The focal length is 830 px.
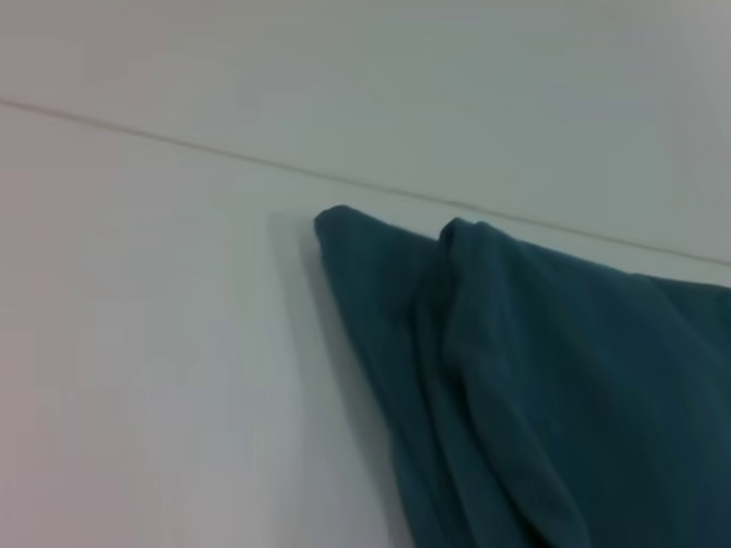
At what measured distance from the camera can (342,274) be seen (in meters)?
0.27

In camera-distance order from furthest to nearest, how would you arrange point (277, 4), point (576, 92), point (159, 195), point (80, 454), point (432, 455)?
1. point (576, 92)
2. point (277, 4)
3. point (159, 195)
4. point (432, 455)
5. point (80, 454)

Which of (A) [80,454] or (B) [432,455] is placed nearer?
(A) [80,454]

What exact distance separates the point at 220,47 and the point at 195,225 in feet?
0.35

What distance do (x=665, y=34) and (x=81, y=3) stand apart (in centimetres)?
36.4

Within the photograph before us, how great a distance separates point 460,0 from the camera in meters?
0.45

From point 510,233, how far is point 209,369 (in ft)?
0.47

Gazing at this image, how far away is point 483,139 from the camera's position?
368 mm

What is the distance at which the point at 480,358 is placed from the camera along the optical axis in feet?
0.86

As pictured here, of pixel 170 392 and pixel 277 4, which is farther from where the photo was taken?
pixel 277 4

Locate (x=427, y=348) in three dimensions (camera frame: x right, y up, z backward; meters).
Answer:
(0.020, -0.024, -0.264)

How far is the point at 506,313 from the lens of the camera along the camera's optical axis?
0.28 m

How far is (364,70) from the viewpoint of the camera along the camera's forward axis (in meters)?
0.37

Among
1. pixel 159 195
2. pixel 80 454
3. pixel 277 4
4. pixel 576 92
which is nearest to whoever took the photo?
pixel 80 454

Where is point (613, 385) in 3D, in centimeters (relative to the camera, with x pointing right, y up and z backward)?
(8.3, -3.8, -27.9)

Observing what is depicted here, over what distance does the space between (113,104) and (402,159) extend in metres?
0.11

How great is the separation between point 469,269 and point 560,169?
0.11 meters

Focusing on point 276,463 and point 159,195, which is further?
point 159,195

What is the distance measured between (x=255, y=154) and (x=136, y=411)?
119 mm

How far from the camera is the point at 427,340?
0.874 feet

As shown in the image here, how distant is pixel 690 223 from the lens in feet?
1.25

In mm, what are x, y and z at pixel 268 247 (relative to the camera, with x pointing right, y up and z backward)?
(-32, 9, -275)

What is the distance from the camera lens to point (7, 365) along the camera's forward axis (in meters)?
0.21
